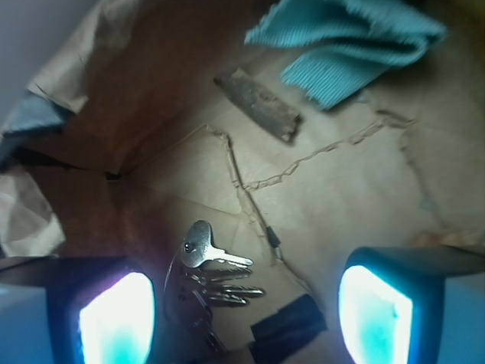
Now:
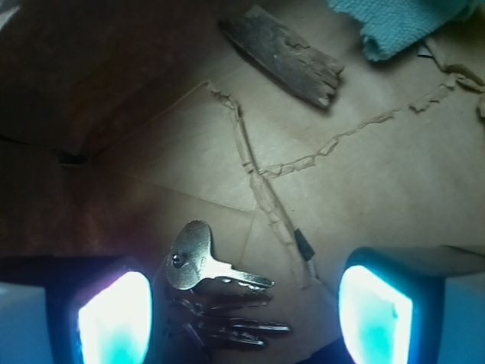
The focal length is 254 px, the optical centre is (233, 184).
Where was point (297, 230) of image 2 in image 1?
[269, 227]
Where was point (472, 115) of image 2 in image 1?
[395, 145]
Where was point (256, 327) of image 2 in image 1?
[240, 291]
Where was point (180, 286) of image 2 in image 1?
[190, 265]
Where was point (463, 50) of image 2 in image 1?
[394, 94]
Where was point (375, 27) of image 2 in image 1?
[316, 91]
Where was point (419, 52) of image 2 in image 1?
[357, 99]
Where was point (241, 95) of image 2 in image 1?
[231, 130]
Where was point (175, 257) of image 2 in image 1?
[186, 245]
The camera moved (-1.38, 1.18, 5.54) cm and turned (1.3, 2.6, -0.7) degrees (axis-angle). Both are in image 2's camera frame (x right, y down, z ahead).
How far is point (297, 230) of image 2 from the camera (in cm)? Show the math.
Match in image 1: (269, 227)
Lens distortion: small
Without the rotation = (269, 227) rotated by (-1.3, -2.6, 0.7) degrees = (257, 233)
Disparity in x = 257 - 297 = -40 px
Pixels from centre = 257 - 233 = 24 px
Depth = (focal length × move right - pixels from centre × move ahead) / disparity = (254 × (-1.38) - 24 × 5.54) / (-40) = (-350.52 - 132.96) / (-40) = -483.48 / (-40) = 12.1 cm
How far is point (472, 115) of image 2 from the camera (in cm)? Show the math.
Match in image 1: (395, 145)
Lens distortion: too large to triangulate
Depth by eye ≈ 10.5 cm
